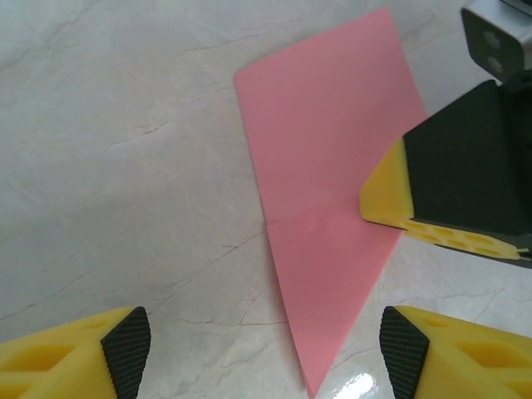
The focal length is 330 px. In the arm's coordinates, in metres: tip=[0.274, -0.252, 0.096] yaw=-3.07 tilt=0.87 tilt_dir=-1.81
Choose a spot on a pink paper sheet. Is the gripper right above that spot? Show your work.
Pink paper sheet: at (327, 103)
Spot straight below the gripper: (210, 324)
Offset right in the picture ≈ 0.070 m
Offset up in the picture ≈ 0.137 m
Picture right, in the arm's axes = (cos(yaw), sin(yaw)) = (cos(-3.07), sin(-3.07)) = (-0.997, -0.072)
Picture up, in the arm's axes = (-sin(yaw), cos(yaw)) = (0.072, -0.997)
Move = offset right × picture right + offset up × picture up = 0.070 × (-0.997, -0.072) + 0.137 × (0.072, -0.997) = (-0.060, -0.142) m
Target = tip + move = (0.274, -0.252) + (-0.060, -0.142) = (0.214, -0.394) m
Distance to move = √((-0.060)² + (-0.142)²) = 0.154 m
Lined up (within 0.02 m)? 0.154 ≥ 0.02, so no
